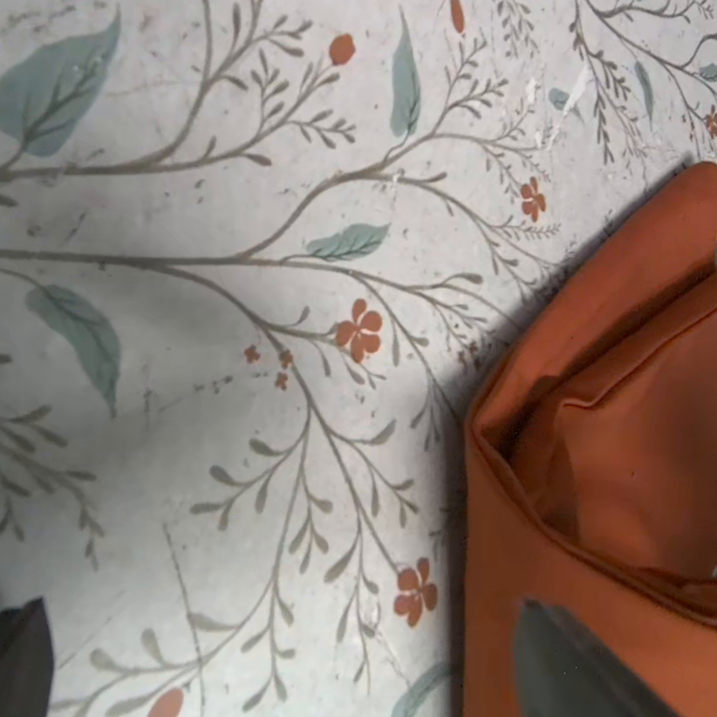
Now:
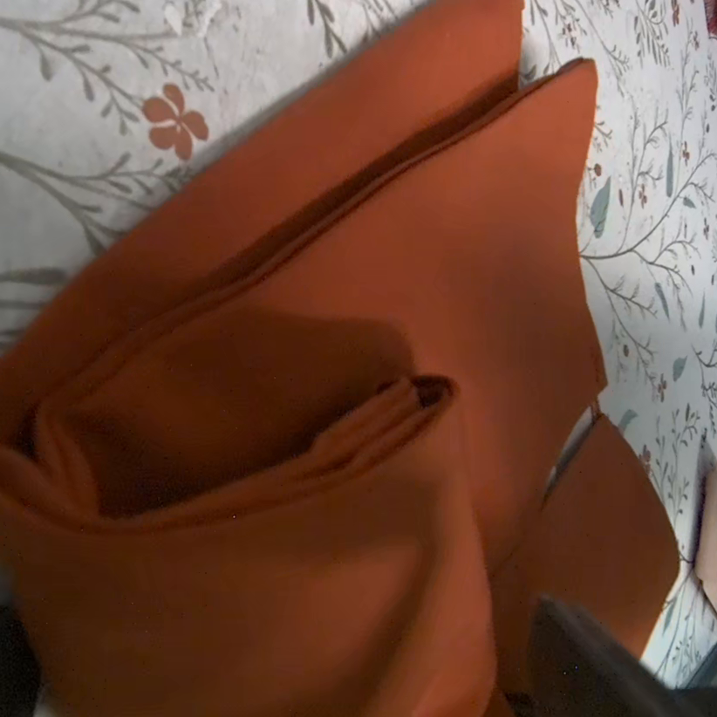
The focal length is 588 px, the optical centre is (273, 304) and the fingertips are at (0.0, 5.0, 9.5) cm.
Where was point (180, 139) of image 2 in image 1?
[534, 209]
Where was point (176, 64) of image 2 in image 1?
[536, 165]
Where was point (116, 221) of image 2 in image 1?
[504, 253]
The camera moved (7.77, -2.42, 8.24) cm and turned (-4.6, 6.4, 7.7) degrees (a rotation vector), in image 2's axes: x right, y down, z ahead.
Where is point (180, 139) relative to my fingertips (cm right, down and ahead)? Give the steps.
Match in image 1: (534, 209)
Lens distortion: small
Without the rotation = (534, 209) rotated by (4.6, -6.4, -7.7) degrees = (445, 136)
Shift in x = 445 - 180 = 265 px
Pixels from centre = 445 - 273 = 172 px
Depth = (focal length · move right - pixels from centre · move ahead) / shift = (588 · 7.77 - 172 · 8.24) / 265 = (4568.76 - 1417.28) / 265 = 3151.48 / 265 = 11.9 cm
Right of the camera ≈ -1.9 cm
Down from the camera ≈ -3.1 cm
From the fingertips = (right, down, depth) - fingertips = (-1.9, -3.1, 11.9) - (0.0, 5.0, 9.5) = (-1.9, -8.1, 2.4) cm
Between the fingers? no
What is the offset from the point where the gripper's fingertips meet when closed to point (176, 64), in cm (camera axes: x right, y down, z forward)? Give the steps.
Match in image 1: (536, 165)
Lens distortion: small
Without the rotation = (536, 165) rotated by (4.6, -6.4, -7.7) degrees = (443, 92)
Shift in x = 443 - 176 = 267 px
Pixels from centre = 443 - 273 = 170 px
Depth = (focal length · move right - pixels from centre · move ahead) / shift = (588 · 7.77 - 170 · 8.24) / 267 = (4568.76 - 1400.8) / 267 = 3167.96 / 267 = 11.9 cm
Right of the camera ≈ -2.0 cm
Down from the camera ≈ -4.6 cm
From the fingertips = (right, down, depth) - fingertips = (-2.0, -4.6, 11.9) - (0.0, 5.0, 9.5) = (-2.0, -9.6, 2.4) cm
Between the fingers? no
